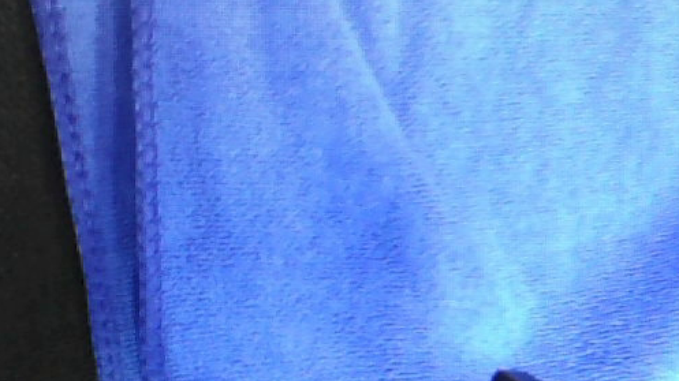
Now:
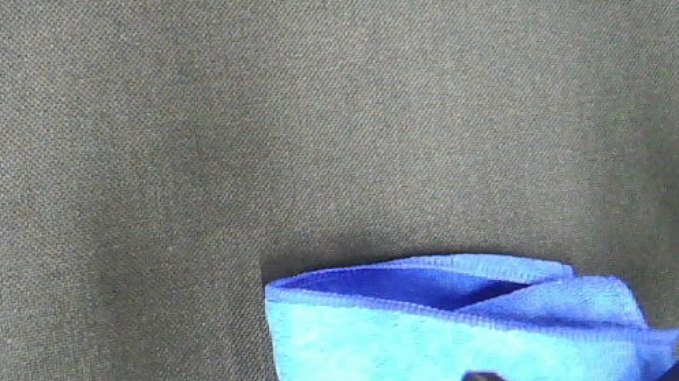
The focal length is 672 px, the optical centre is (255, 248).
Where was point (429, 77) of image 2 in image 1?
out of view
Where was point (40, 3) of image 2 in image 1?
out of view
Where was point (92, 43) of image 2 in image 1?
out of view
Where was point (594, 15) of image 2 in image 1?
out of view
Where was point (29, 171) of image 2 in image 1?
out of view
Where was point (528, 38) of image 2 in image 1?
out of view
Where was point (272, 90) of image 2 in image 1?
out of view
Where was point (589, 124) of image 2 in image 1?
out of view
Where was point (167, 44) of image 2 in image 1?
out of view
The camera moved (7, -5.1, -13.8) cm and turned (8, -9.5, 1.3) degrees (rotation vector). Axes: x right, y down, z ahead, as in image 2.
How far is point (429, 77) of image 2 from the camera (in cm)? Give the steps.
In image 1: out of view, so can't triangulate
Depth by eye ≈ 31.2 cm
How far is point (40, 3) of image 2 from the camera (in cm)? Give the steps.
In image 1: out of view, so can't triangulate
Depth by eye ≈ 28.2 cm
